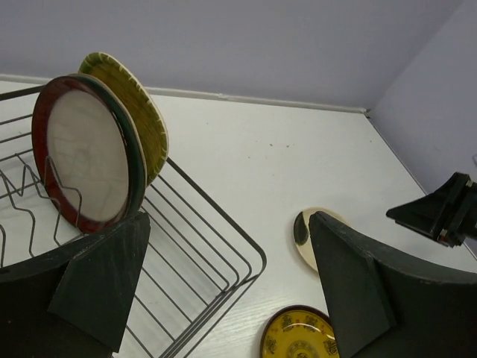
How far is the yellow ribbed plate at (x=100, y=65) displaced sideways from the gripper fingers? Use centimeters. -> left 16.1 centimeters
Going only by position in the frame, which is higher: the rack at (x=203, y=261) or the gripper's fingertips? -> the gripper's fingertips
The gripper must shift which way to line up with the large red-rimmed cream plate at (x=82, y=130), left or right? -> left
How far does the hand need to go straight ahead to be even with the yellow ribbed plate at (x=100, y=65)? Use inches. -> 9.7 inches
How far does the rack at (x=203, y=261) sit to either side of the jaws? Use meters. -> left 0.052 meters
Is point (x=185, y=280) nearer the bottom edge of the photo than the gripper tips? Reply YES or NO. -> YES
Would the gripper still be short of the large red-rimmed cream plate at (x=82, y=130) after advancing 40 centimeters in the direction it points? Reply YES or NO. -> NO
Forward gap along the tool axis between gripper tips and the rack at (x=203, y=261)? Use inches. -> 4.2 inches
